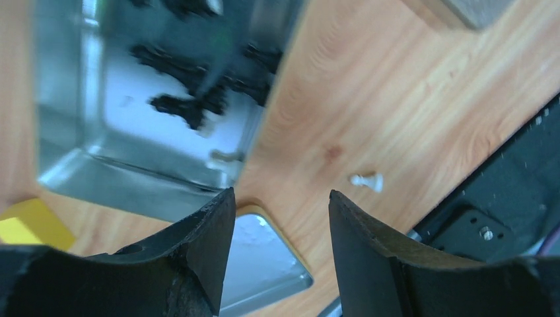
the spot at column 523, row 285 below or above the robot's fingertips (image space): below
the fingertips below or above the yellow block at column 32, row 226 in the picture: above
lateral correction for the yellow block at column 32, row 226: left
